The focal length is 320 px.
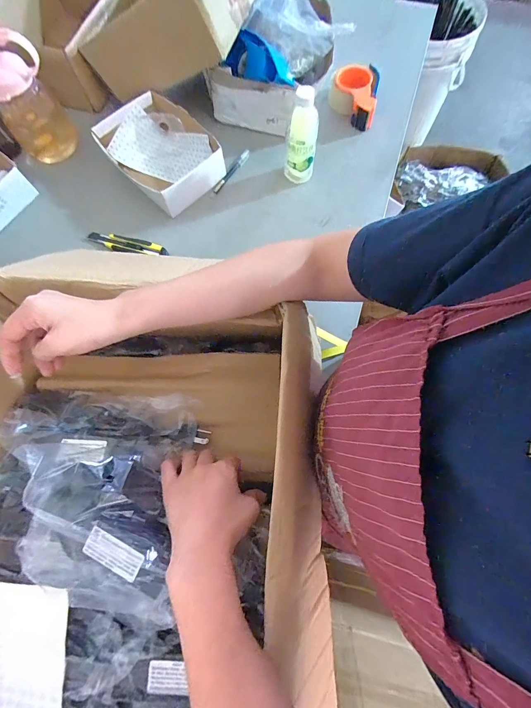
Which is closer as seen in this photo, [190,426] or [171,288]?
[171,288]

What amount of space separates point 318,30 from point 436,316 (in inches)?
30.32

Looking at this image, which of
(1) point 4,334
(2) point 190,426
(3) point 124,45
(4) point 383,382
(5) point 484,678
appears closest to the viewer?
(5) point 484,678

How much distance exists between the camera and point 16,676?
33.3 centimetres

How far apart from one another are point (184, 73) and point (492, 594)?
0.924 m

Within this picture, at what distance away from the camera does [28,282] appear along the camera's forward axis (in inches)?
15.27

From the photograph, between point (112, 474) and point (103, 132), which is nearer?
point (112, 474)

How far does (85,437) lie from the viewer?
405mm

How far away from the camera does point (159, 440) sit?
1.342ft

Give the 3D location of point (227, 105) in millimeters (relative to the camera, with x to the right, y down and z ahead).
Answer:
(-83, -541, 699)

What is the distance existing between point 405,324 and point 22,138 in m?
0.904

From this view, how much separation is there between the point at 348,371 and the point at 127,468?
0.246 meters

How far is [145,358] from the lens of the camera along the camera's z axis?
0.479 meters

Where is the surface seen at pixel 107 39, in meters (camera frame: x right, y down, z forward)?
(-0.320, -0.639, 0.651)

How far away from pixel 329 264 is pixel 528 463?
248 millimetres

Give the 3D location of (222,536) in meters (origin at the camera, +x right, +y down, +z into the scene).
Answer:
(-0.041, 0.171, 0.301)

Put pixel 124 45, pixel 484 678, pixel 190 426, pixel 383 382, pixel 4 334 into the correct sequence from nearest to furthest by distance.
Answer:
pixel 484 678 → pixel 383 382 → pixel 4 334 → pixel 190 426 → pixel 124 45

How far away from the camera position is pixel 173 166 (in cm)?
71.0

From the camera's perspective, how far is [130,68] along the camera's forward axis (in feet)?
2.287

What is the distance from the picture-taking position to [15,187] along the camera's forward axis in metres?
0.665

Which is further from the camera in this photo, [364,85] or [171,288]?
[364,85]

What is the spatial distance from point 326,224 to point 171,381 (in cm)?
45.0

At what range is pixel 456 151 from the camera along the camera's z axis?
117.0 cm
